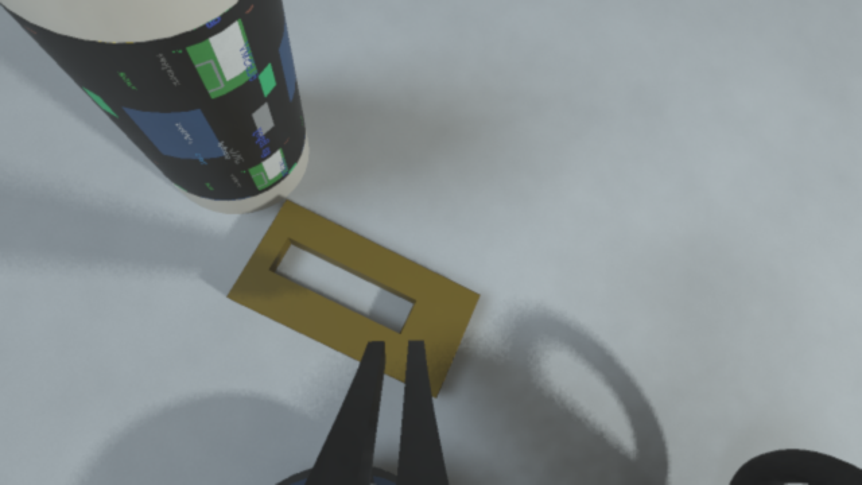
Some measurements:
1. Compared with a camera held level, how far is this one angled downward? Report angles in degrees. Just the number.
72
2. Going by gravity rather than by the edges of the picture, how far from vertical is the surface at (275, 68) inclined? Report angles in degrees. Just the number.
0
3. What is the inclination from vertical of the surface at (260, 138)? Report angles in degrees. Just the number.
0
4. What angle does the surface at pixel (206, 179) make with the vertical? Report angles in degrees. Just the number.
0
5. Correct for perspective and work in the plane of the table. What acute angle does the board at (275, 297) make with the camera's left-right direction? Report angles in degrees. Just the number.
25
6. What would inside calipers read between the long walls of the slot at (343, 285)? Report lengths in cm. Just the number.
1.4
